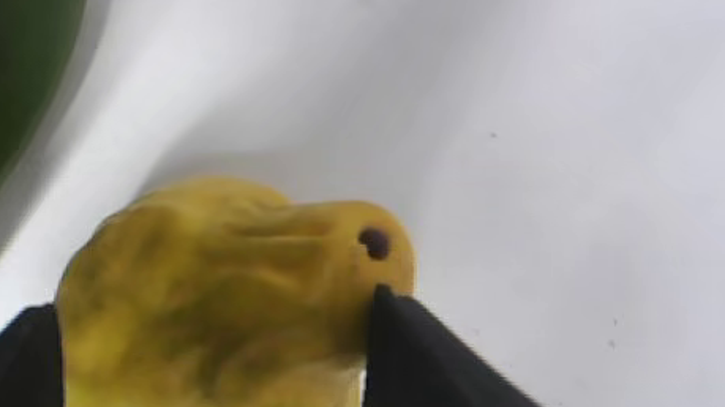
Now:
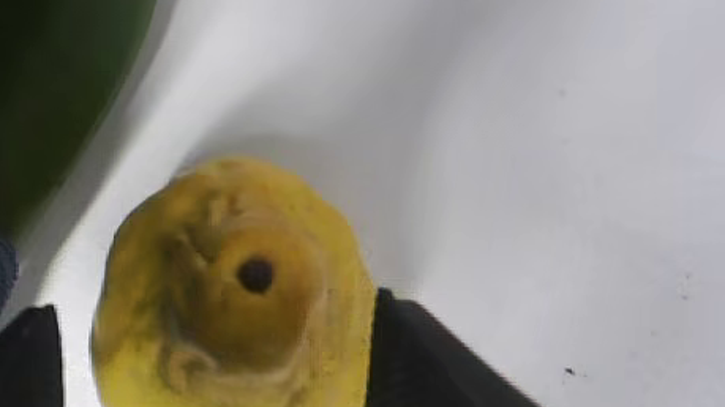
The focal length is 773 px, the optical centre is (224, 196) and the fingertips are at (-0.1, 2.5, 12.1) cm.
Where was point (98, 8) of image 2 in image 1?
[15, 38]
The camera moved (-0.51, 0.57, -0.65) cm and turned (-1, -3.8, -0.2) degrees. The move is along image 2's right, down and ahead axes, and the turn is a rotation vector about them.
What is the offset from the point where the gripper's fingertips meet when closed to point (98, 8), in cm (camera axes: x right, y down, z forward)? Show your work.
In image 1: (15, 38)
Lens distortion: small
Corrected for the turn = (15, 38) rotated by (1, 3.8, 0.2) degrees = (69, 26)
Shift in x = 69 − 98 = -29 px
Pixels from centre = 69 − 224 = -155 px
Depth = (focal length × move right − pixels from centre × move ahead) / shift = (773 × (-0.51) − (-155) × (-0.65)) / (-29) = (-394.23 − 100.75) / (-29) = -494.98 / (-29) = 17.1 cm
Right of the camera = (x − centre x) × depth / focal length = (98 − 224) × 17.1 / 773 = -2.8 cm
Down from the camera = (y − centre y) × depth / focal length = (8 − 196) × 17.1 / 773 = -4.2 cm
From the fingertips = (right, down, depth) − fingertips = (-2.8, -4.2, 17.1) − (-0.1, 2.5, 12.1) = (-2.7, -6.7, 5.0) cm
Between the fingers? no
